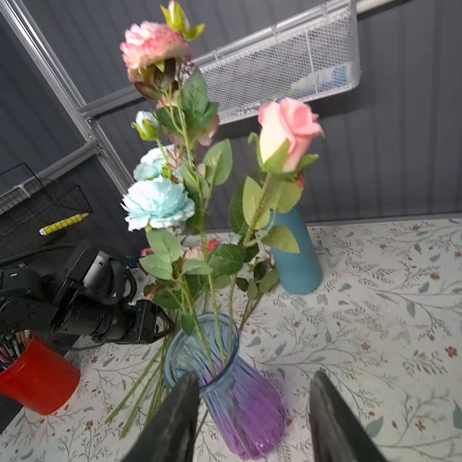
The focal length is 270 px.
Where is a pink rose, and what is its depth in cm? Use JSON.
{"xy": [289, 124], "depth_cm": 21.4}
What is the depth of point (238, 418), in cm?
35.5
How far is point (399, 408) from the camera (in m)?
0.400
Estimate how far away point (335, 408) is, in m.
0.073
